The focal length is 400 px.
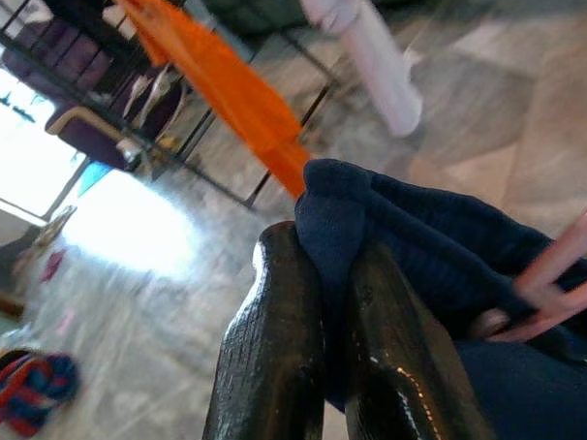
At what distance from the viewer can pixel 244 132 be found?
79.8 cm

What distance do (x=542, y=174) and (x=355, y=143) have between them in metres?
0.530

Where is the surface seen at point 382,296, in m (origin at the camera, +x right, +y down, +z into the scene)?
(0.015, 0.013, 0.064)

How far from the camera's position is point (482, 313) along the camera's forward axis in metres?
0.100

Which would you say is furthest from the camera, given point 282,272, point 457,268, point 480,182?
point 480,182

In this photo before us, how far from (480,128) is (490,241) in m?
0.951

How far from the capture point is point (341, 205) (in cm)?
7.9

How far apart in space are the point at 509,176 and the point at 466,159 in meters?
0.112

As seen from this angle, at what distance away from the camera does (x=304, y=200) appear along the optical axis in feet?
0.278

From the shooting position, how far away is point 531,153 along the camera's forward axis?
84.6 cm

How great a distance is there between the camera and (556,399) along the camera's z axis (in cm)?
9.0

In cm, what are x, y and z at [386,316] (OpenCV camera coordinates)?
(1.5, 1.5, 6.1)

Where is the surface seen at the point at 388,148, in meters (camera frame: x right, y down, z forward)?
(0.270, -0.202, 1.100)

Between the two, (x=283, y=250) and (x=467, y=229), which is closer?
(x=283, y=250)

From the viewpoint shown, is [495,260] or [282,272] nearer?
[282,272]

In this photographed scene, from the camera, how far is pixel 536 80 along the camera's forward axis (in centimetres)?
91.6

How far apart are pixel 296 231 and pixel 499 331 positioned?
6.4cm

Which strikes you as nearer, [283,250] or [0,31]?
[283,250]

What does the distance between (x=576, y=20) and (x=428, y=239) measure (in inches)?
45.77

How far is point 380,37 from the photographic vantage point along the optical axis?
33.70 inches

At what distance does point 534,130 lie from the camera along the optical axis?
0.864 metres

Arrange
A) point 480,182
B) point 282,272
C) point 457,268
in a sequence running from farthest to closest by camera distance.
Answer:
point 480,182 → point 457,268 → point 282,272

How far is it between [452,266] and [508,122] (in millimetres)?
967
